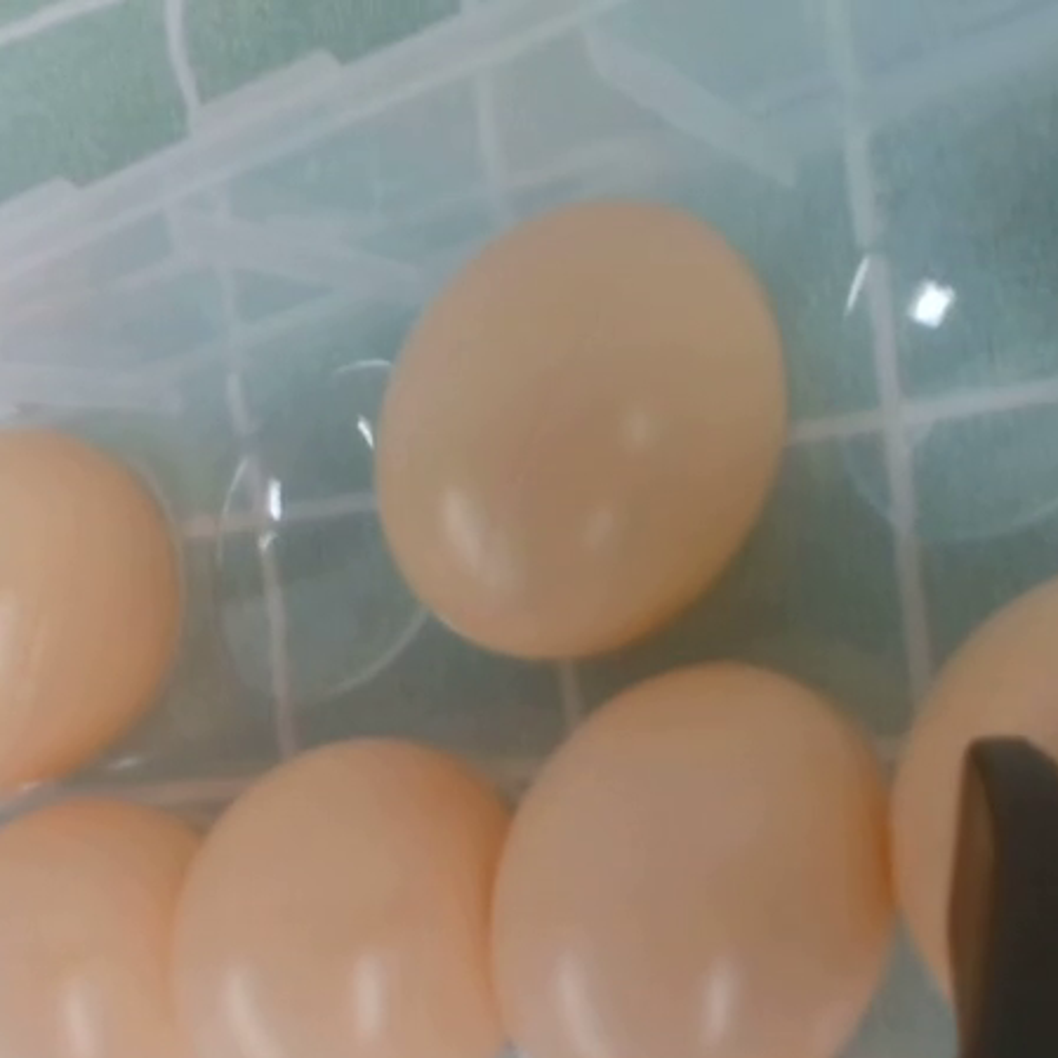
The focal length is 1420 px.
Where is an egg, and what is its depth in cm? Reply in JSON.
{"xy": [580, 430], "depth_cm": 14.6}
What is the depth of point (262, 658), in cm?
21.5
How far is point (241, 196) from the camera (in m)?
0.212
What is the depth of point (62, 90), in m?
0.229
